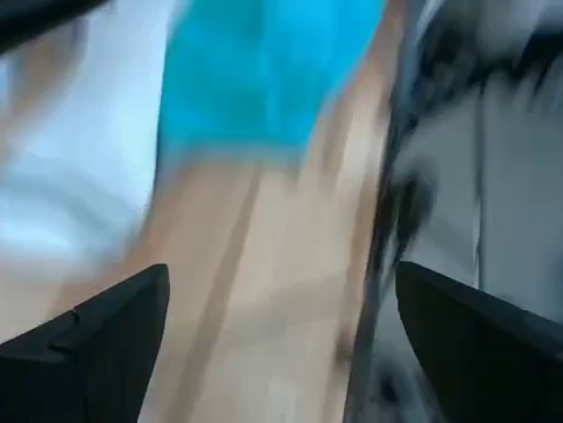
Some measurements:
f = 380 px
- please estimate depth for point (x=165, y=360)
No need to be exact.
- 0.24 meters
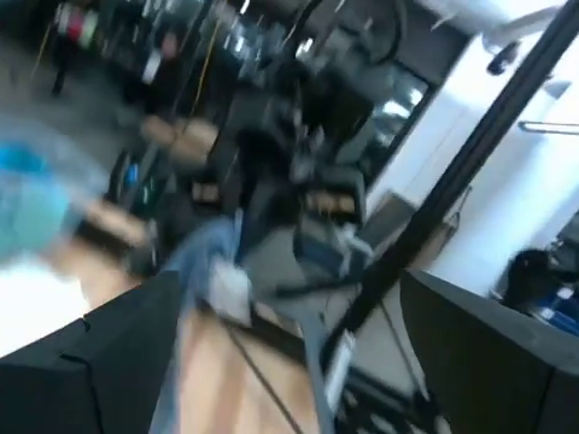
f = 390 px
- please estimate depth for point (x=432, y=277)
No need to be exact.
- 0.10 meters
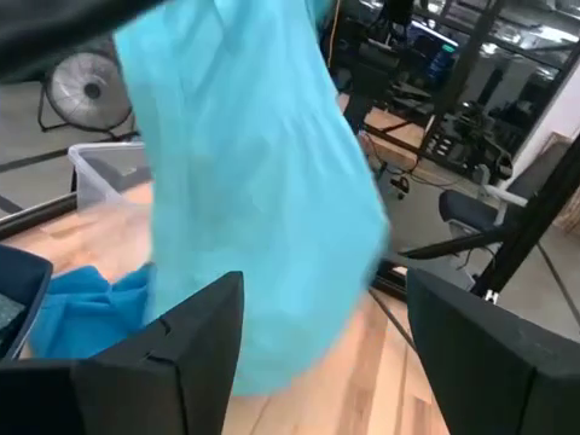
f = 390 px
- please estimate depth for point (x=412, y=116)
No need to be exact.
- 2.40 meters
